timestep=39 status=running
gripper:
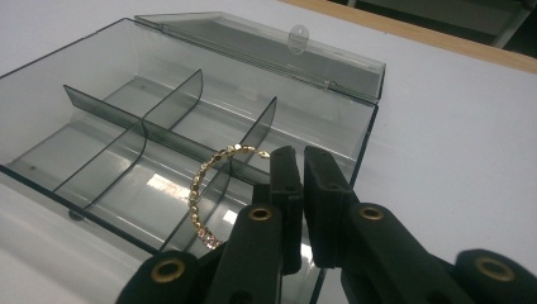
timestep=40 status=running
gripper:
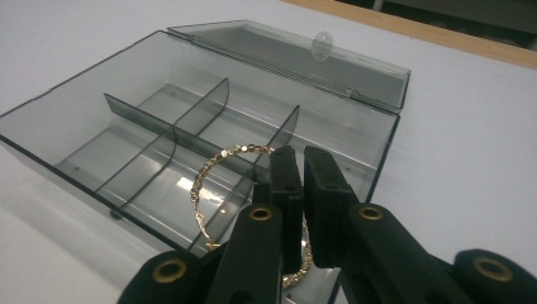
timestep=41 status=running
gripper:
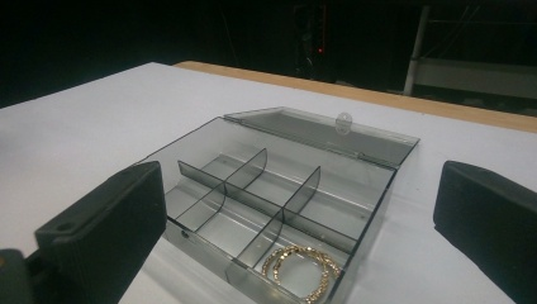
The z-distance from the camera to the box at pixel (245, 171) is 25.2 centimeters.
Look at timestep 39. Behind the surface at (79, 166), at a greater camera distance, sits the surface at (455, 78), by 11.0 centimeters.
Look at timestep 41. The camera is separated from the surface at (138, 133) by 36.6 centimeters.
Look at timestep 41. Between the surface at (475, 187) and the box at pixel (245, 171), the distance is 19.6 centimeters.
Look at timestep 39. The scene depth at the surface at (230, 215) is 14.8 centimeters.
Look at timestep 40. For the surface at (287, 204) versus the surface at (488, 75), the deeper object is the surface at (488, 75).
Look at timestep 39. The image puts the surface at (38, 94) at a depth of 15.7 centimeters.
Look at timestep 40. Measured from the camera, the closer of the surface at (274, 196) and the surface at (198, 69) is the surface at (274, 196).
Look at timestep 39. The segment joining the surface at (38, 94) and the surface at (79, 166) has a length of 4.7 centimeters.
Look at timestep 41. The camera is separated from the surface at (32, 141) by 36.5 centimeters.
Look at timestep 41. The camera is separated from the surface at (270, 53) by 165.9 centimeters.
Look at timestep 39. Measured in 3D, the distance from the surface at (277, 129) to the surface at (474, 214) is 13.4 centimeters.
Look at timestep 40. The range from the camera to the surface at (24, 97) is 21.7 centimeters.
